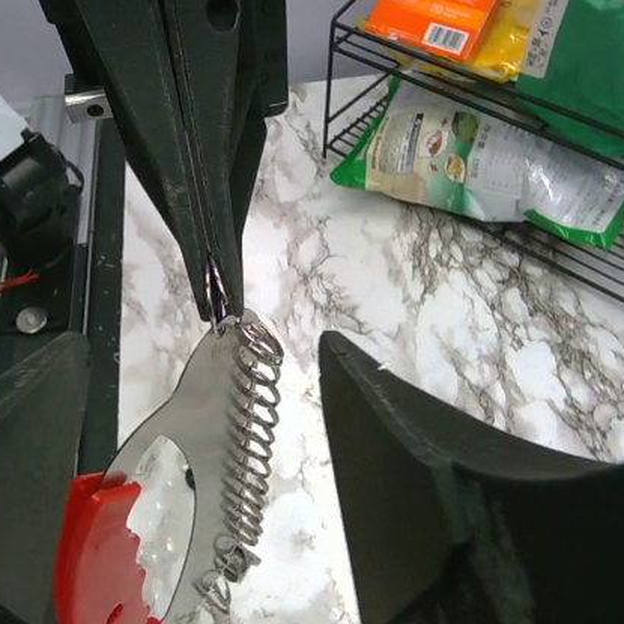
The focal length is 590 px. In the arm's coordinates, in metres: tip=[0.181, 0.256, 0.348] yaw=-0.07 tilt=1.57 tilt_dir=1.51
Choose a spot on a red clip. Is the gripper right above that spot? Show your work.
Red clip: pixel (92, 560)
Spot straight below the gripper: (207, 384)
Gap right in the picture ≈ -0.025 m
Gap up in the picture ≈ -0.048 m
Picture right, in the arm's axes = (cos(yaw), sin(yaw)) = (cos(-0.07), sin(-0.07)) = (0.998, -0.070)
Picture up, in the arm's axes = (-sin(yaw), cos(yaw)) = (0.070, 0.998)
Move = gap right * picture right + gap up * picture up = -0.025 * (0.998, -0.070) + (-0.048) * (0.070, 0.998) = (-0.028, -0.046) m
Goal = tip + move = (0.181, 0.256) + (-0.028, -0.046) = (0.153, 0.210) m
Length of the move = sqrt((-0.028)^2 + (-0.046)^2) = 0.054 m
Lined up (within 0.02 m)? 0.054 >= 0.02, so no
